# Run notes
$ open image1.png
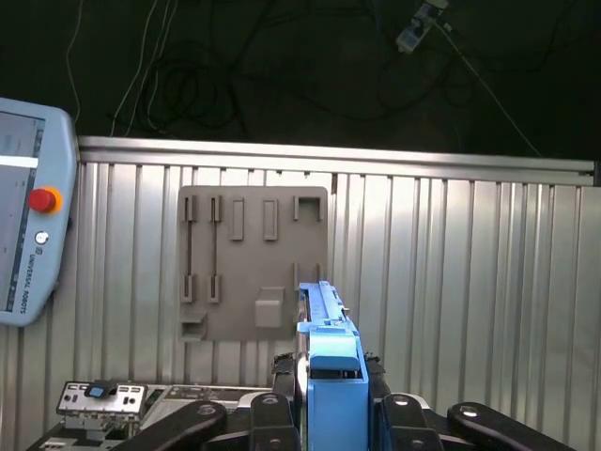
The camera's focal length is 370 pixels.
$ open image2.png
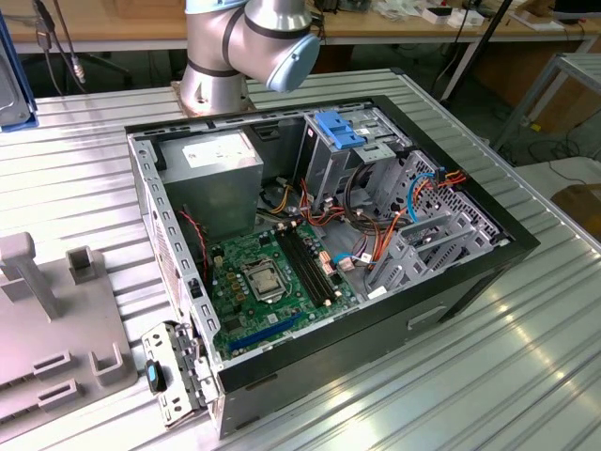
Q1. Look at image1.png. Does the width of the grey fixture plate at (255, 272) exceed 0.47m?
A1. no

